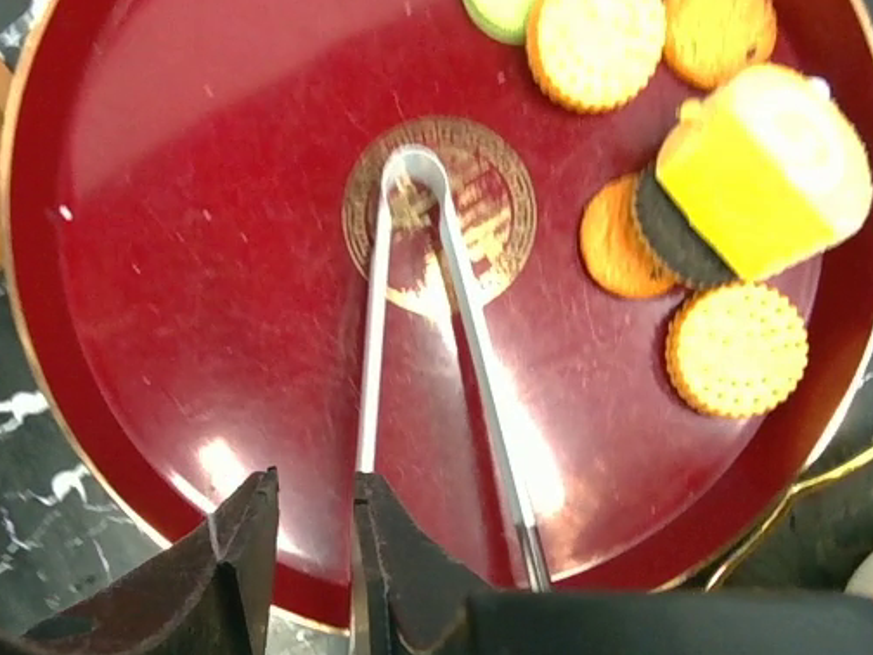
How far does the TCP still need to travel forward to reach the level of the red plate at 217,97?
[1] 178 mm
[2] 357 mm
[3] 89 mm
[4] 715 mm
Answer: 1
Camera distance of the round yellow biscuit at 738,331?
[1] 260 mm
[2] 171 mm
[3] 395 mm
[4] 601 mm
Answer: 1
How far to the left or right of where the gripper is pointing is the round yellow biscuit at 738,331?
[1] left: 145 mm
[2] right: 145 mm
Answer: 2
The gripper needs to line up with the red plate; what side-to-side move does that take?
[1] right: 38 mm
[2] left: 38 mm
Answer: 2
